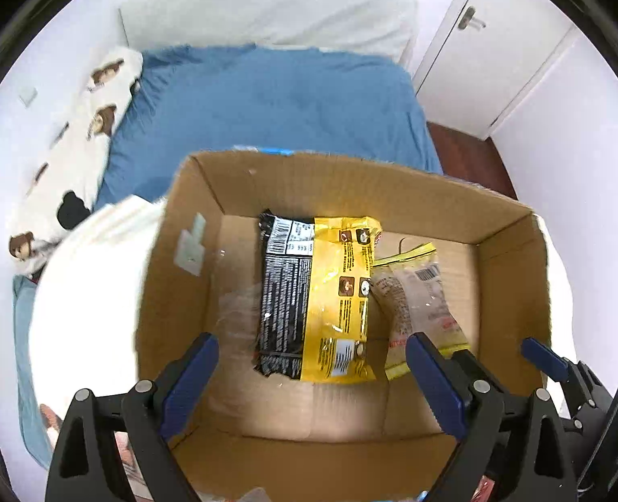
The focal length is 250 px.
What's the camera's distance to pixel (435, 115)? Report lengths in millimeters. Digits only.
1299
Estimate depth: pixel (133, 122). Report lengths in millimeters. Digits only.
752
Please report the distance between the lens and pixel (174, 136). Report lengths in millimeters. Digits only.
723
I'm checking: pixel (470, 178) further than 600 millimetres from the camera?
Yes
Pixel (118, 119) — depth? Report lengths in millimeters. Digits only.
711
